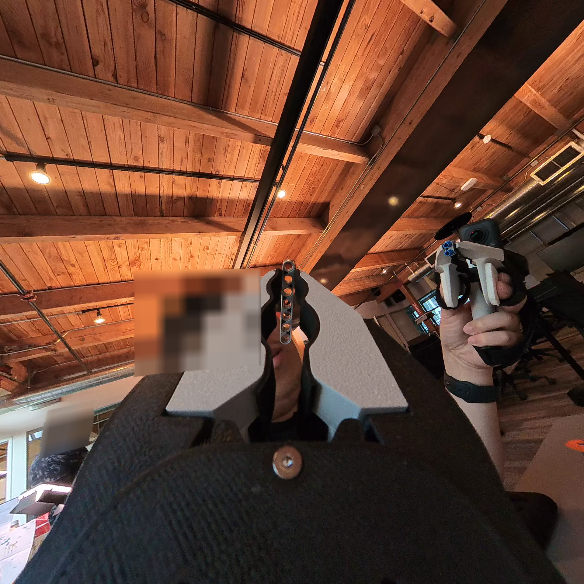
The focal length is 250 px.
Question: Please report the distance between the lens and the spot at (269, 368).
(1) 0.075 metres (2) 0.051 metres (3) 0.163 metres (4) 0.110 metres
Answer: (1) 0.075 metres

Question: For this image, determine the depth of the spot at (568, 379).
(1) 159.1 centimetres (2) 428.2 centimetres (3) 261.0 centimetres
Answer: (3) 261.0 centimetres

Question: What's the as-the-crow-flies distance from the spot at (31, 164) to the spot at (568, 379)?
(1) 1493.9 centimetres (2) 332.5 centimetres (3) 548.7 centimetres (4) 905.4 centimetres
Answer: (3) 548.7 centimetres

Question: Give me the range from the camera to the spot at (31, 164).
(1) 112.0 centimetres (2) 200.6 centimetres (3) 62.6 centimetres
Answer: (2) 200.6 centimetres

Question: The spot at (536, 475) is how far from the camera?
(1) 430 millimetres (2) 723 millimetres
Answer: (1) 430 millimetres

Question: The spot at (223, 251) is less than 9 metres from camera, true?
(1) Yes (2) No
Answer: (1) Yes

